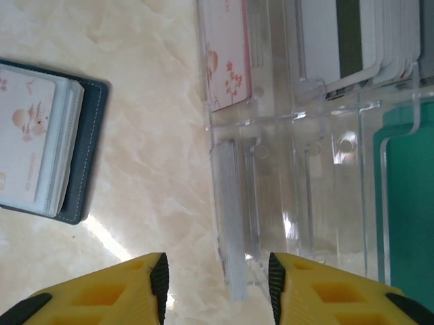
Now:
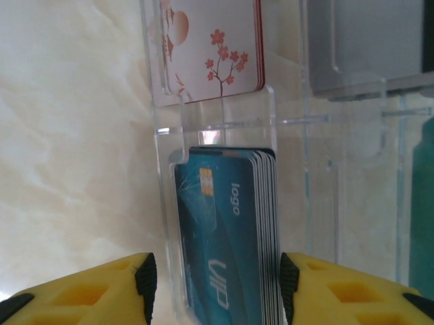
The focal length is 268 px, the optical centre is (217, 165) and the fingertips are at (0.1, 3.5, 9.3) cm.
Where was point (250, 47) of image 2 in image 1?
[242, 71]
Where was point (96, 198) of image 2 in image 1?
[168, 171]
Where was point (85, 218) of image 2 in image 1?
[162, 183]
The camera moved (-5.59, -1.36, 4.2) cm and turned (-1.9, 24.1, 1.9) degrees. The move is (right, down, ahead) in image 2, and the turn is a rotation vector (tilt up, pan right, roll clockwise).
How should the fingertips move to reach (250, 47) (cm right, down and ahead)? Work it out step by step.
Match in image 1: (242, 71)
Lens distortion: small
Corrected for the turn = (242, 71) rotated by (1.9, -24.1, -1.9) degrees = (122, 56)
Parallax in x = 122 − 250 = -128 px
Pixels from centre = 122 − 217 = -95 px
Depth = (focal length × move right − pixels from centre × move ahead) / parallax = (268 × (-5.59) − (-95) × 4.2) / (-128) = (-1498.12 − (-399)) / (-128) = -1099.12 / (-128) = 8.6 cm
Right of the camera = (x − centre x) × depth / focal length = (250 − 217) × 8.6 / 268 = 1.1 cm
Down from the camera = (y − centre y) × depth / focal length = (47 − 165) × 8.6 / 268 = -3.8 cm
From the fingertips = (right, down, depth) − fingertips = (1.1, -3.8, 8.6) − (0.1, 3.5, 9.3) = (1.0, -7.3, -0.7) cm
Between the fingers? no
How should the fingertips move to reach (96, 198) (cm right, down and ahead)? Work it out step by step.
Match in image 1: (168, 171)
Lens distortion: small
Corrected for the turn = (168, 171) rotated by (1.9, -24.1, -1.9) degrees = (33, 166)
Parallax in x = 33 − 96 = -63 px
Pixels from centre = 33 − 217 = -184 px
Depth = (focal length × move right − pixels from centre × move ahead) / parallax = (268 × (-5.59) − (-184) × 4.2) / (-63) = (-1498.12 − (-772.8)) / (-63) = -725.32 / (-63) = 11.5 cm
Right of the camera = (x − centre x) × depth / focal length = (96 − 217) × 11.5 / 268 = -5.2 cm
Down from the camera = (y − centre y) × depth / focal length = (198 − 165) × 11.5 / 268 = 1.4 cm
From the fingertips = (right, down, depth) − fingertips = (-5.2, 1.4, 11.5) − (0.1, 3.5, 9.3) = (-5.3, -2.1, 2.2) cm
Between the fingers? no
